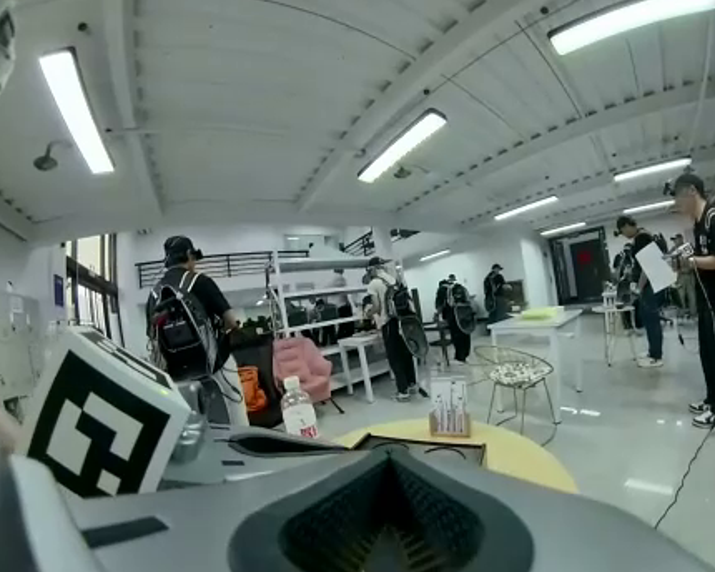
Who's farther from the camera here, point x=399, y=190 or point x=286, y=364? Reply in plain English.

Point x=399, y=190 is the farther one.

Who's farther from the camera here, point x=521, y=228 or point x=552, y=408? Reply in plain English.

Point x=521, y=228 is the farther one.

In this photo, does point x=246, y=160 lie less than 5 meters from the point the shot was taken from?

Yes.

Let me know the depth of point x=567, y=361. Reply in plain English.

Close to 2.35 meters.

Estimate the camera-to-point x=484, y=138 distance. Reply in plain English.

2.66 meters from the camera.

